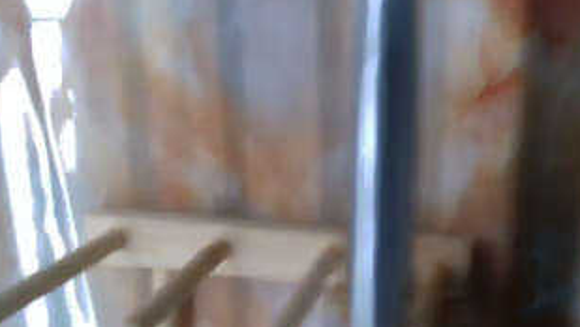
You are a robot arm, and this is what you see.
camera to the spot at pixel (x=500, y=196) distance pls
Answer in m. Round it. Approx. 0.33 m
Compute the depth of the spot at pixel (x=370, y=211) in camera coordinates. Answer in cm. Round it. Approx. 24 cm
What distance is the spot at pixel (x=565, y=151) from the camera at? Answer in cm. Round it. Approx. 32 cm
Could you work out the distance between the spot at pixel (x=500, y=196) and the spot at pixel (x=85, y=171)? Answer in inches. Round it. Approx. 7 in
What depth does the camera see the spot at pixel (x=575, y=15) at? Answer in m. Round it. Approx. 0.31 m
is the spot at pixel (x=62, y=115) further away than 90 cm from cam No
